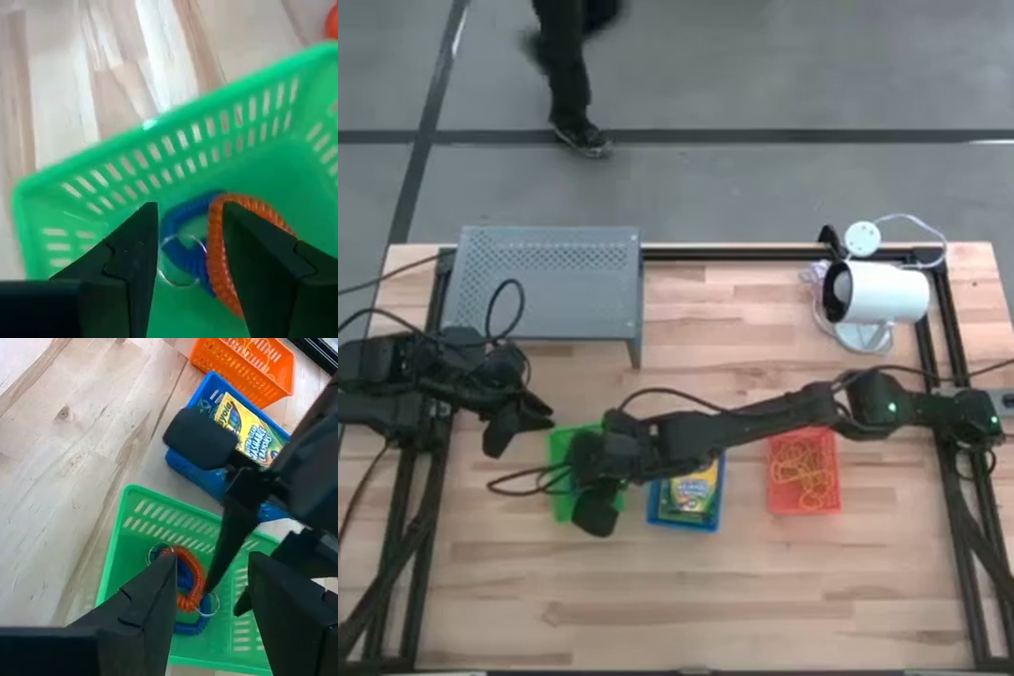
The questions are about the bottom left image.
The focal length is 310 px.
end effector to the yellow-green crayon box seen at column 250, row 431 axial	242mm.
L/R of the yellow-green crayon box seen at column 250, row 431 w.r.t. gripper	Right.
